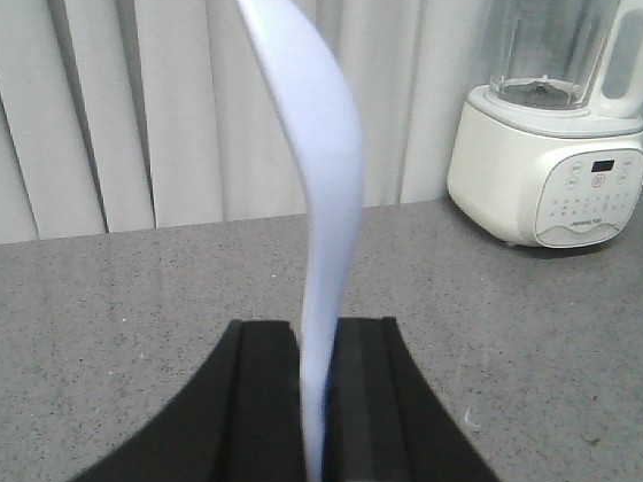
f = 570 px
- Estimate depth: the surface at (x=167, y=44). Measure in millimetres. Return JSON.
- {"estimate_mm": 638}
- Please compute the straight-line distance between the surface at (x=18, y=145) and the surface at (x=188, y=458). Measure in millimetres. Return JSON.
- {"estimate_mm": 680}
- Measure how far the surface at (x=548, y=220) and the surface at (x=334, y=472) are from each other. Measure in millimetres. Return JSON.
- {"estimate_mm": 680}
- Next, the distance between the surface at (x=167, y=44) and the surface at (x=208, y=433). Measure in millimetres. Return JSON.
- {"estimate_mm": 636}
- hey which is further back, the surface at (x=208, y=433) or the surface at (x=548, y=220)
Return JSON.
- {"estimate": "surface at (x=548, y=220)"}
- Camera-to-surface at (x=334, y=472) range? Measure in millimetres. Return JSON.
- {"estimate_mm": 79}
- is the camera less than 400 mm away from the surface at (x=18, y=145)
Return JSON.
- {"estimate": false}
- Compute the depth of the surface at (x=188, y=458) in camera coordinates. Measure in millimetres. Return JSON.
- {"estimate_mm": 71}
